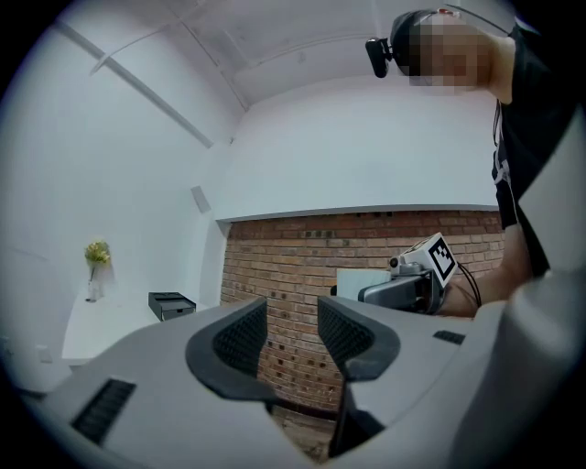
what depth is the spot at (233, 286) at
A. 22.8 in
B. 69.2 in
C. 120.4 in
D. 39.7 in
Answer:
D
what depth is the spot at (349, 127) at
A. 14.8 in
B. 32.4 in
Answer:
B
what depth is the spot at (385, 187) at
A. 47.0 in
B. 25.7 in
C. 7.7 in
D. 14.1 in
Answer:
B
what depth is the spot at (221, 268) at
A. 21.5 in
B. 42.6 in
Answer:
B
